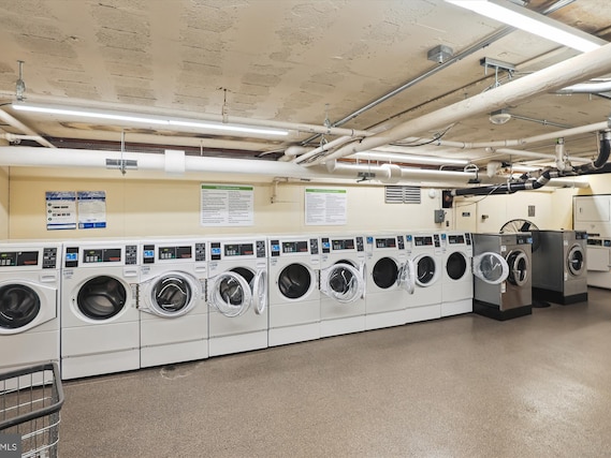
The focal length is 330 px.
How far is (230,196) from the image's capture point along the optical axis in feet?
15.2

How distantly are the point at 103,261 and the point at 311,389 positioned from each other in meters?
2.23

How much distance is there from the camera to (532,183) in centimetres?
490

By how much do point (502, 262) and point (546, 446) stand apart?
2898mm

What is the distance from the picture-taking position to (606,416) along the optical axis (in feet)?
8.30

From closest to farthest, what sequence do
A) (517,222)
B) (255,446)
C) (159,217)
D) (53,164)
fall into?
(255,446) < (53,164) < (159,217) < (517,222)

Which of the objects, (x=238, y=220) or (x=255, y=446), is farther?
(x=238, y=220)

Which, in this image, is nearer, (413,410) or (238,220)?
(413,410)

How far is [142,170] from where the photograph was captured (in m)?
3.38

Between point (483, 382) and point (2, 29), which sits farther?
point (483, 382)

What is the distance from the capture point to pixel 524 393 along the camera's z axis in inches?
112

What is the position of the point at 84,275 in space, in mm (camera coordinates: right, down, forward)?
(-2028, 423, 2960)

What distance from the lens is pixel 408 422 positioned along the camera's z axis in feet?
7.97

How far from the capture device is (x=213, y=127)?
2992 millimetres

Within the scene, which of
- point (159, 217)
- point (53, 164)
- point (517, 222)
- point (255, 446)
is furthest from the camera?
point (517, 222)

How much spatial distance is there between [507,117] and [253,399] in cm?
304

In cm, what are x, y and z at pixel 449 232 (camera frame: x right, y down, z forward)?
(210, 5, 499)

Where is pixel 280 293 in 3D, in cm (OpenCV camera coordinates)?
(-29, 74, 380)

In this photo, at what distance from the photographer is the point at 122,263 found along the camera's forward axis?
10.1 feet

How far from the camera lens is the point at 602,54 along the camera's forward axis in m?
1.59

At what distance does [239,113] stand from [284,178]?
5.67ft

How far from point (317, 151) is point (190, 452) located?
110 inches

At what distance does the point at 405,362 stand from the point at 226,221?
9.29ft
